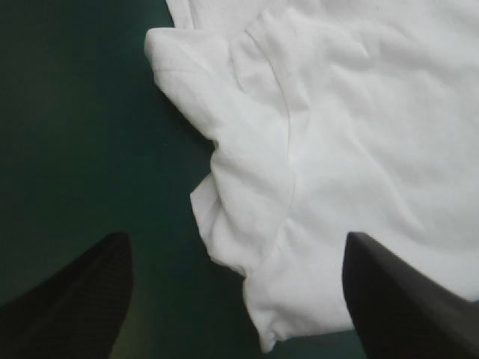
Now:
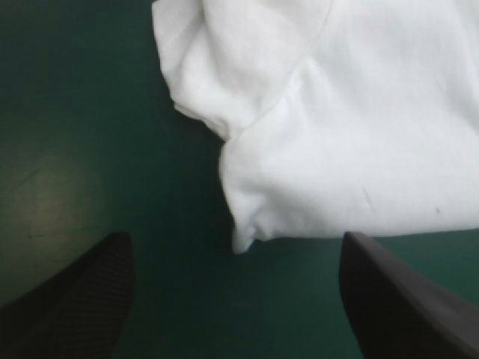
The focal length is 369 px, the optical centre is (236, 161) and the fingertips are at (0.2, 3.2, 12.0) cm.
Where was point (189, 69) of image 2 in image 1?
[216, 235]
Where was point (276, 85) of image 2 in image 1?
[269, 239]
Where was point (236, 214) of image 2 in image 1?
[259, 326]
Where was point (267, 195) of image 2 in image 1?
[276, 310]
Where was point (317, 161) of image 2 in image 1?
[305, 282]
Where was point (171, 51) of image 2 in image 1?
[204, 222]
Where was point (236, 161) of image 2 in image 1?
[252, 291]
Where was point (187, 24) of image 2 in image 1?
[212, 204]
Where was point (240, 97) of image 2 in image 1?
[249, 249]
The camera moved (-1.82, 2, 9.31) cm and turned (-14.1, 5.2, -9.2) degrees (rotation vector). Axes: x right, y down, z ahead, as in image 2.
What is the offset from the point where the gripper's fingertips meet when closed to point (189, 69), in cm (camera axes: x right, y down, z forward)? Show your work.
In image 1: (216, 235)
Lens distortion: small
Without the rotation = (216, 235) rotated by (14.1, -5.2, 9.2) degrees = (178, 137)
Disparity in y = 137 - 69 = 68 px
Pixels from centre = 137 - 161 = -24 px
Depth = (focal length * move down - pixels from centre * move ahead) / disparity = (369 * 2 - (-24) * 9.31) / 68 = (738 - (-223.44)) / 68 = 961.44 / 68 = 14.1 cm
Right of the camera = (x - centre x) * depth / focal length = (189 - 236) * 14.1 / 369 = -1.8 cm
Down from the camera = (y - centre y) * depth / focal length = (69 - 161) * 14.1 / 369 = -3.5 cm
Offset = (right, down, depth) - fingertips = (-1.8, -3.5, 14.1) - (0.2, 3.2, 12.0) = (-2.0, -6.7, 2.1) cm
Is that point where the fingertips would close? no
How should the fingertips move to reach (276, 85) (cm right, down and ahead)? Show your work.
In image 1: (269, 239)
Lens distortion: small
Without the rotation = (269, 239) rotated by (14.1, -5.2, 9.2) degrees = (230, 149)
Disparity in y = 149 - 85 = 64 px
Pixels from centre = 149 - 161 = -12 px
Depth = (focal length * move down - pixels from centre * move ahead) / disparity = (369 * 2 - (-12) * 9.31) / 64 = (738 - (-111.72)) / 64 = 849.72 / 64 = 13.3 cm
Right of the camera = (x - centre x) * depth / focal length = (276 - 236) * 13.3 / 369 = 1.4 cm
Down from the camera = (y - centre y) * depth / focal length = (85 - 161) * 13.3 / 369 = -2.7 cm
Offset = (right, down, depth) - fingertips = (1.4, -2.7, 13.3) - (0.2, 3.2, 12.0) = (1.2, -5.9, 1.3) cm
Is that point where the fingertips would close? no
